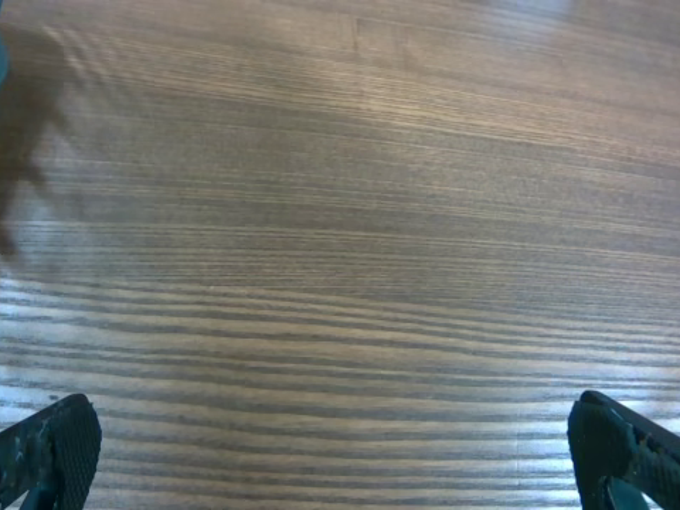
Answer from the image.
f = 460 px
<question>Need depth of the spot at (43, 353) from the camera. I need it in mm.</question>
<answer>About 178 millimetres from the camera.</answer>
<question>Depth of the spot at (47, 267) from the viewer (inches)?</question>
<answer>Its depth is about 7.7 inches.</answer>
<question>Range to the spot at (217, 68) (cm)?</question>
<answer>27.7 centimetres from the camera.</answer>
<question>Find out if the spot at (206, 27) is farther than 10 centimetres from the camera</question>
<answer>Yes</answer>
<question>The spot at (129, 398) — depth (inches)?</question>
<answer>7.0 inches from the camera.</answer>
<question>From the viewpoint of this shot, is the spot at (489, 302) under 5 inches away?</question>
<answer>No</answer>
